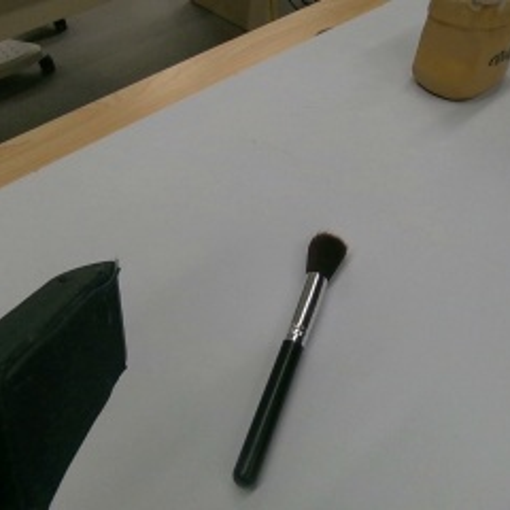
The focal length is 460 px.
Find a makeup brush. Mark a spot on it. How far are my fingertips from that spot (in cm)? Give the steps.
Where the fingertips would meet: at (316, 285), depth ≈ 11.4 cm
Makeup brush: at (290, 360), depth ≈ 24.3 cm
Ahead = object depth − fingertip depth = 24.3 − 11.4 = 12.9 cm
Right of the fingertips ≈ -0.3 cm
Down from the fingertips ≈ 4.8 cm
Total distance = √(ahead² + right² + down²) = √(12.9² + (-0.3)² + 4.8²) = 13.8 cm
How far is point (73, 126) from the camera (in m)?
0.447
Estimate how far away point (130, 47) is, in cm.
179.1
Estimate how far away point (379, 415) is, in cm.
23.0
